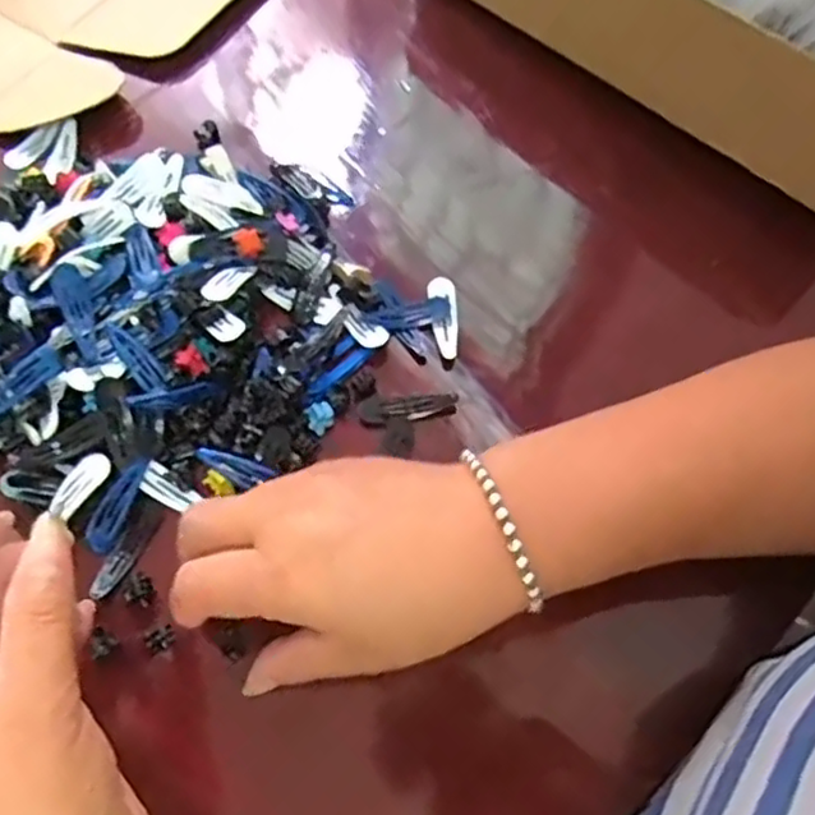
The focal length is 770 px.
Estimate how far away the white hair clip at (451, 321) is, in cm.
39.1
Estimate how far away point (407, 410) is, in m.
0.366
